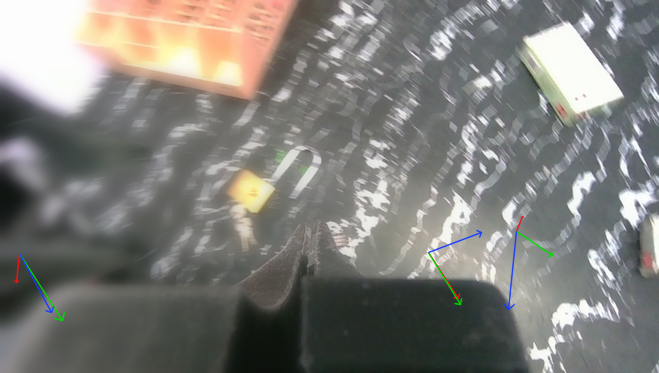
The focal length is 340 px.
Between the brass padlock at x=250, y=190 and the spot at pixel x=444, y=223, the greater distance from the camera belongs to the brass padlock at x=250, y=190.
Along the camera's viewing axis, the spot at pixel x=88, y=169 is 25.9 centimeters out.
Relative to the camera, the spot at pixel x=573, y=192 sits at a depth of 40.2 centimeters.
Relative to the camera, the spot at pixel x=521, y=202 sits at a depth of 41.3 centimeters.
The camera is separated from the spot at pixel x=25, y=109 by 22.3 centimeters.
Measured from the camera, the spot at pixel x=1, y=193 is 22.8 centimeters away.
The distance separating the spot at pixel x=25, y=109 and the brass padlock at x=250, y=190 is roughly 29.5 centimeters.
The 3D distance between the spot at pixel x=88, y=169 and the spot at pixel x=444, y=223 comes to 37.9 centimeters.
